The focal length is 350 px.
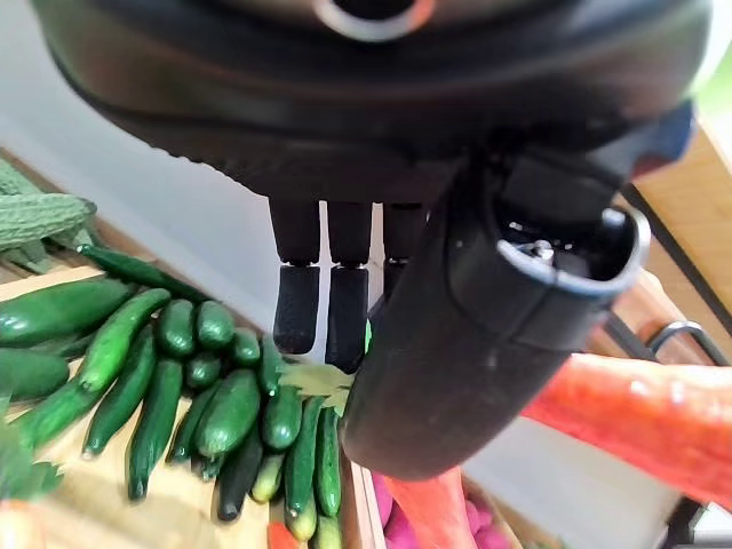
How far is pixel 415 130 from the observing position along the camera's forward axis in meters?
0.053

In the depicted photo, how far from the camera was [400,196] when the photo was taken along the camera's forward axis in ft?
0.277

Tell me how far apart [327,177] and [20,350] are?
34.9cm

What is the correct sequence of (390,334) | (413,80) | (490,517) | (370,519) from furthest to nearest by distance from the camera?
(490,517) → (370,519) → (390,334) → (413,80)

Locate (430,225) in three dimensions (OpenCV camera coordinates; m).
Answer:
(0.009, -0.011, 0.063)

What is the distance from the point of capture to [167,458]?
1.065 ft

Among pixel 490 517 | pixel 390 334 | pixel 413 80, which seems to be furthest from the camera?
pixel 490 517

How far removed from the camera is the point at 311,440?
42.9cm

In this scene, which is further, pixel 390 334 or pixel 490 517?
pixel 490 517

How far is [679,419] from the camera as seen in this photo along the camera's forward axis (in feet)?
0.586

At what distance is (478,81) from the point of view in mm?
43

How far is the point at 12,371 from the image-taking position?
0.251 meters

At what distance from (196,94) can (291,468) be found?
41.6 cm

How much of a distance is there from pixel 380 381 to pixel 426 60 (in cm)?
6.0

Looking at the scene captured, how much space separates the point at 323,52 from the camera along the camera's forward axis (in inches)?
1.63

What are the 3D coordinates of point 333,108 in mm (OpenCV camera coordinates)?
(-7, -25, 48)

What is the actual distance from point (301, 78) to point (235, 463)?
40.5 centimetres

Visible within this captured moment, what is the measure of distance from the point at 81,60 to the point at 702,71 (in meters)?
0.079

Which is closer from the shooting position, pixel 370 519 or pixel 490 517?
pixel 370 519

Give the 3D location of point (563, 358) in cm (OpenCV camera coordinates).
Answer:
(3.2, 1.3, 6.1)

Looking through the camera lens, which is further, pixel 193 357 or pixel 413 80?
pixel 193 357

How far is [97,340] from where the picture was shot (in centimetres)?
32.3

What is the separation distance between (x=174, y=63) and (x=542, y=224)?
58 mm
